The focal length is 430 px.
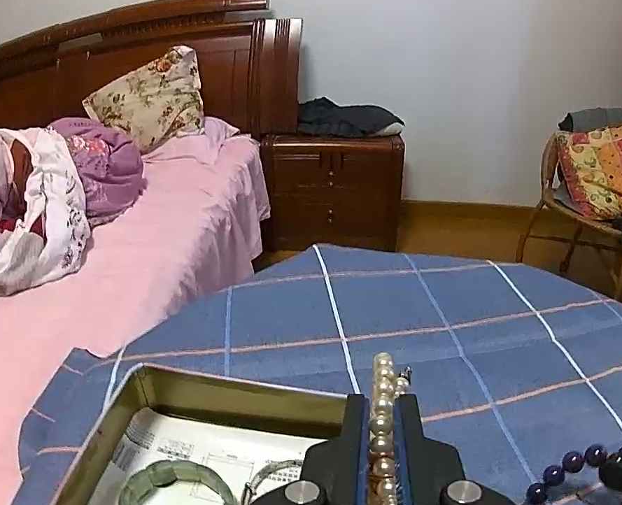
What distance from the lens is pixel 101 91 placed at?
1.511 metres

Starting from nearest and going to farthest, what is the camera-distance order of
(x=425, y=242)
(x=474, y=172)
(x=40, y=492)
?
(x=40, y=492) < (x=425, y=242) < (x=474, y=172)

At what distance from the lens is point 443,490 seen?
73mm

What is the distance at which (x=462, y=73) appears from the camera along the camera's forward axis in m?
1.811

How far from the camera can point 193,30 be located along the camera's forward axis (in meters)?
1.584

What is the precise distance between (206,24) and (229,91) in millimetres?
335

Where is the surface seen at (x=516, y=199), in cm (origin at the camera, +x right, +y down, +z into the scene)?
(107.3, -29.9, 208.6)

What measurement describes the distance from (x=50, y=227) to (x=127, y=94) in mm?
905

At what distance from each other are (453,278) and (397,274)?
0.058 m

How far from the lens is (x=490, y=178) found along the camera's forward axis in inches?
80.35

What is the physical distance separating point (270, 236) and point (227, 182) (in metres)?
0.526

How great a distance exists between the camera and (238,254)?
1.159m

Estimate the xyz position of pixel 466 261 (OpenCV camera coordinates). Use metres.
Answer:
(0.168, 0.009, 0.448)

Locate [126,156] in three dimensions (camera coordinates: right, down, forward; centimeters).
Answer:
(-49.9, -26.3, 106.6)

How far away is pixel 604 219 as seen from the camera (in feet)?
3.677

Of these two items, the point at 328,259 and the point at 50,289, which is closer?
the point at 328,259

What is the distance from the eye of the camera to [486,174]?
2034mm

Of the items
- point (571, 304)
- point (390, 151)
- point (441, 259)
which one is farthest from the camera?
point (390, 151)

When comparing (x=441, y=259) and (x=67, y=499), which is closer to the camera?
(x=67, y=499)

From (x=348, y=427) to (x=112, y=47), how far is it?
198.3 centimetres

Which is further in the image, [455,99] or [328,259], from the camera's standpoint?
[455,99]

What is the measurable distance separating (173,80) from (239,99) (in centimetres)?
28.2

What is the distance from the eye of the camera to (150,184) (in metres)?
1.212
